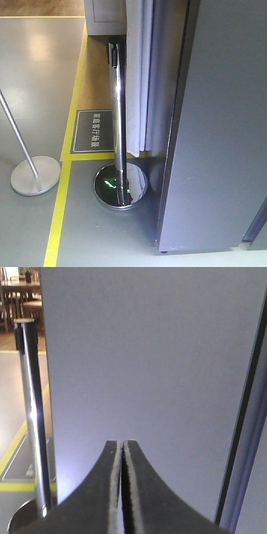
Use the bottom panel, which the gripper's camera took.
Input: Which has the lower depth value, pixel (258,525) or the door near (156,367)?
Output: the door near (156,367)
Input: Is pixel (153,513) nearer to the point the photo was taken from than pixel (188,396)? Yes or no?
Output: yes
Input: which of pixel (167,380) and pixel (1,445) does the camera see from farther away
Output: pixel (1,445)
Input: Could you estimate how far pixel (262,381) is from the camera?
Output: 53.8 cm
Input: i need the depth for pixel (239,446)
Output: 61.0 cm
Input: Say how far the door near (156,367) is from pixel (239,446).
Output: 26.1 cm
